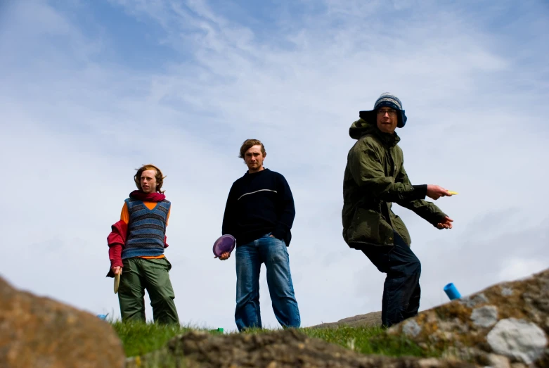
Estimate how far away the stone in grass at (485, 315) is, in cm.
441.0
